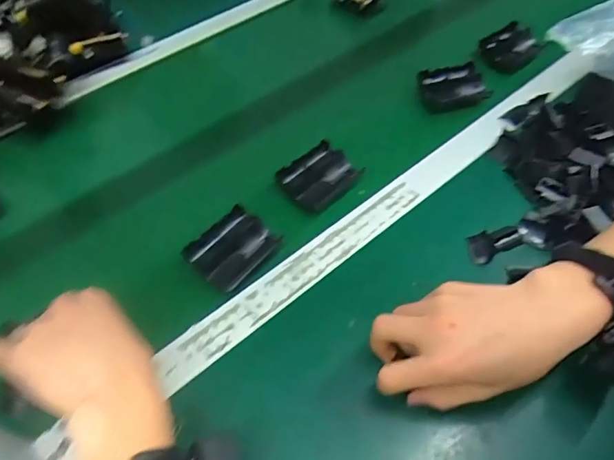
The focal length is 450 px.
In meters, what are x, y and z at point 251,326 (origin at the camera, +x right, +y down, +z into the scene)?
(-0.051, 0.088, 0.418)

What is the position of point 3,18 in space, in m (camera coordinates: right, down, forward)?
(-0.408, -0.284, 0.613)

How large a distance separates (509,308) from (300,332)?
0.592 ft

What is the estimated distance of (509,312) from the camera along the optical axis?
1.024ft

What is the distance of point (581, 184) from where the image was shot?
18.48 inches

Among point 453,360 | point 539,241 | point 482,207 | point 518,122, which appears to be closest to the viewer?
point 453,360

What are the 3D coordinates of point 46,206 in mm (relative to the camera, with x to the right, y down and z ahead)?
(-397, -35, 696)

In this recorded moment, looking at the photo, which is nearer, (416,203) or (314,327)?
(314,327)

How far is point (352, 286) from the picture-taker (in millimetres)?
436

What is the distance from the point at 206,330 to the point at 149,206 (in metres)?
0.232

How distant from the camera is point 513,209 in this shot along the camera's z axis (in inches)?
18.97

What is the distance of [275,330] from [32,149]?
0.459 metres

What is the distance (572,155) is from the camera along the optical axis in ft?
1.636

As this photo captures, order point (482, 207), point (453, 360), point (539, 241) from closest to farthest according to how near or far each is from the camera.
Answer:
point (453, 360) → point (539, 241) → point (482, 207)

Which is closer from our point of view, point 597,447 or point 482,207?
point 597,447

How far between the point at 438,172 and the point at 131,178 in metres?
0.370

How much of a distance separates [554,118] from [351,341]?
1.200ft

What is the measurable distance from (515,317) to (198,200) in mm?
427

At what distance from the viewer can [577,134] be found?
1.704 feet

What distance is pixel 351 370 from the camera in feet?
1.303

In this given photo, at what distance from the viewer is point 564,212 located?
0.451 metres

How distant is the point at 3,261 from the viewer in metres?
0.538

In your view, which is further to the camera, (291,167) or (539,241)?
(291,167)
